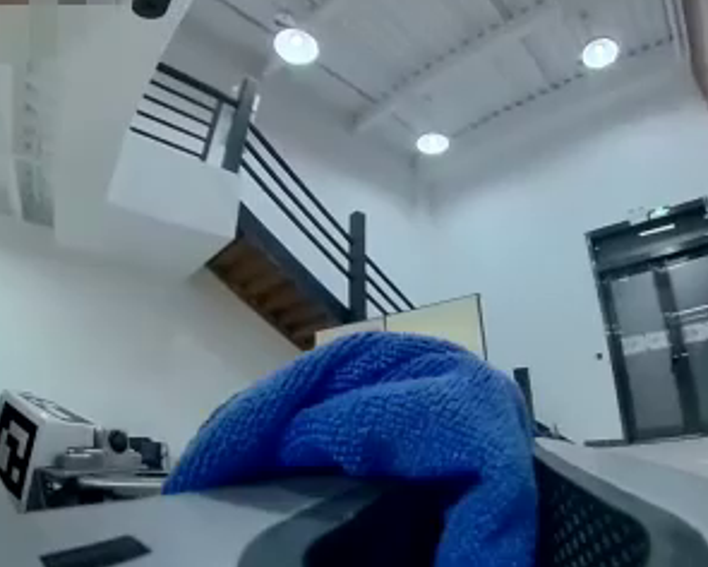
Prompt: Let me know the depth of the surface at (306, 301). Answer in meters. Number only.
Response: 4.42

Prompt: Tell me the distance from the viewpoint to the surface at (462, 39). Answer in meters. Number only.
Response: 4.95

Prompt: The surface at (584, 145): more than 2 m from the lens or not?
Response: yes

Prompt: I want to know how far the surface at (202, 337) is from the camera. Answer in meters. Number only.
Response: 4.56

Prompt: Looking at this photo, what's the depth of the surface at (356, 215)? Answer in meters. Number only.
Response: 4.70

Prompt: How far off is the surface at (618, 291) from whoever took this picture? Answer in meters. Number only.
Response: 4.48

